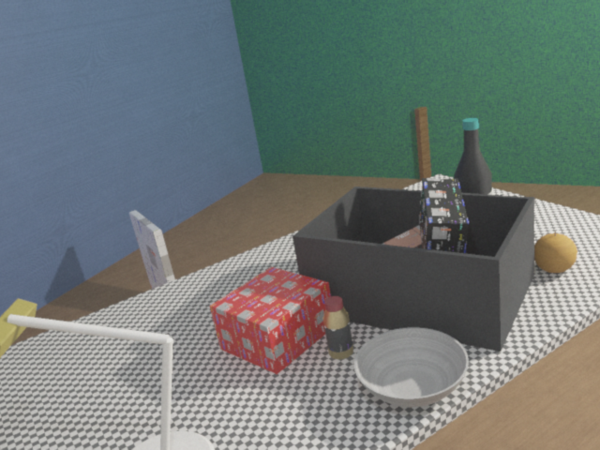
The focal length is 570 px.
Tell me the distance between the camera and the bowl at x=412, y=366.
(1) 36 inches (2) 265 inches (3) 136 inches (4) 70 inches
=> (1)
Now find how far the bowl at x=412, y=366 is from the bottle at x=337, y=329.
(1) 9 inches (2) 5 inches
=> (2)
From where the camera is, is point x=573, y=395 the more distant one compared to the box at x=271, y=318?
(1) No (2) Yes
=> (2)
I'd like to know the distance between point x=426, y=315 and the box at x=271, y=318.
(1) 7 inches (2) 4 inches (3) 10 inches
=> (3)
distance camera the bottle at x=337, y=329
(1) 165 inches (2) 18 inches (3) 78 inches (4) 37 inches
=> (4)
